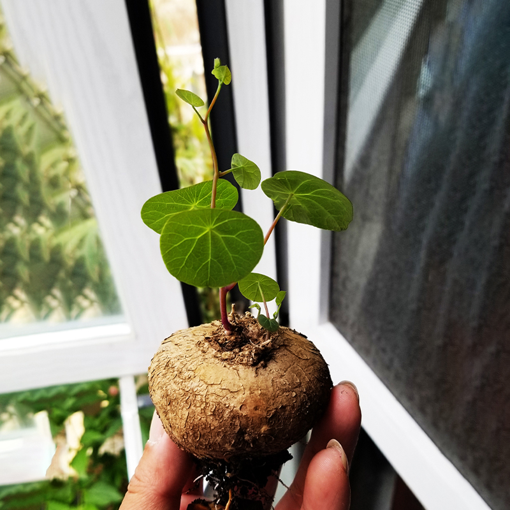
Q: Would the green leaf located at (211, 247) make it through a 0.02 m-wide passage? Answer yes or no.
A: no
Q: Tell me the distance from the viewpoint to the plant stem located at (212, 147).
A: 0.256 m
